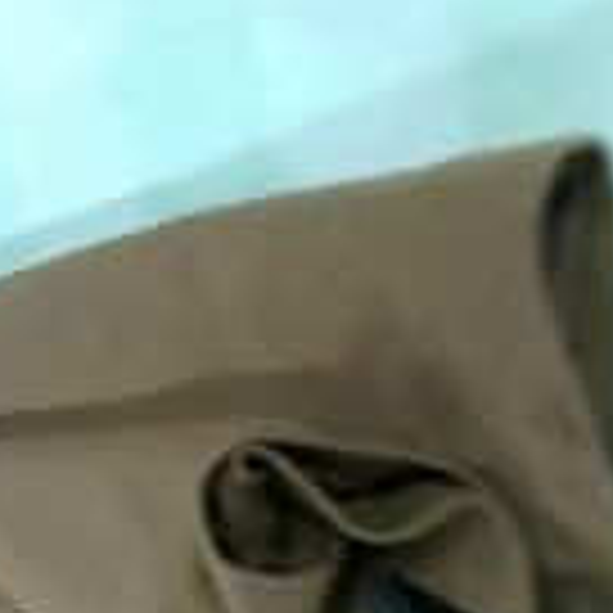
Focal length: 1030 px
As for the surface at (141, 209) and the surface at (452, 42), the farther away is the surface at (141, 209).
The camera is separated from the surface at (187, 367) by 22.9 cm.
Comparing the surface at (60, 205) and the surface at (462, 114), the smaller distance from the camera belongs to the surface at (462, 114).
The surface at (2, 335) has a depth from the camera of 25.8 cm.
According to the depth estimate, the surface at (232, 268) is 22.0 cm from the camera.
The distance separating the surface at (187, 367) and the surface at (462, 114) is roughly 7.9 cm.
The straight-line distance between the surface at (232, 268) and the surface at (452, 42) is 6.2 cm.
